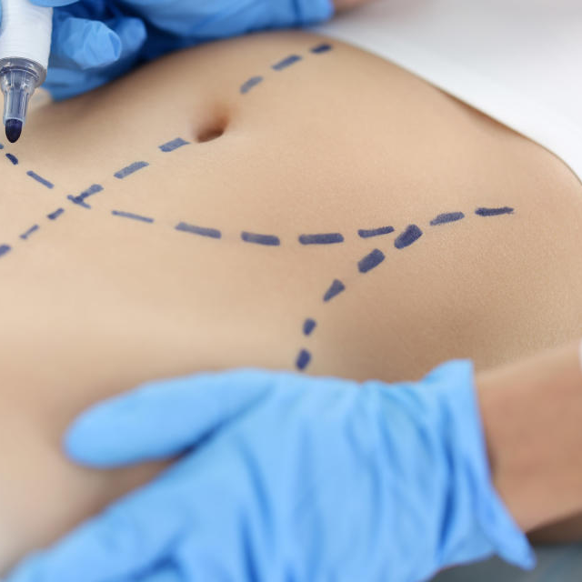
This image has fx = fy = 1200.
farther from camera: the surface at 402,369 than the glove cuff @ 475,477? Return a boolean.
True
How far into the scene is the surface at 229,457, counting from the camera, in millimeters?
479
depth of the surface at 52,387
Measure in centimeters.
50
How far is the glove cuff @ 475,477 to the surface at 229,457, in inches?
4
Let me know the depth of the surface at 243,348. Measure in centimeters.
53
